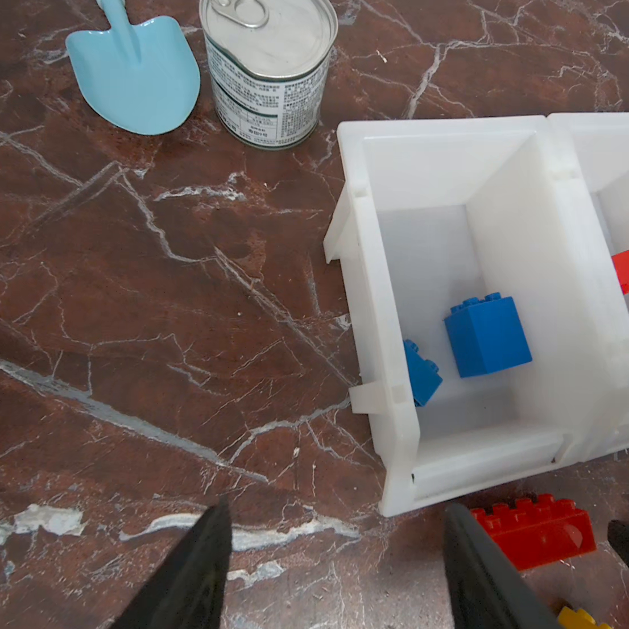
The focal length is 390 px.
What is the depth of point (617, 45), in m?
0.36
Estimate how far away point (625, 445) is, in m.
0.23
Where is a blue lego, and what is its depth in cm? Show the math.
Pixel: (484, 329)
Edges: (451, 344), (520, 324)
Span in the image = √((520 - 451)² + (344 - 324)²) = 72 px
Real span ≈ 4.2 cm
Depth = focal length · real span / span in the image = 390 · 4.2 / 72 = 22.8 cm
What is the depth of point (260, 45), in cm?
21.3
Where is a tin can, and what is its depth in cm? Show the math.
Pixel: (268, 11)
Edges: (207, 59), (329, 59)
Span in the image = 329 - 207 = 122 px
Real span ≈ 6.8 cm
Depth = focal length · real span / span in the image = 390 · 6.8 / 122 = 21.7 cm
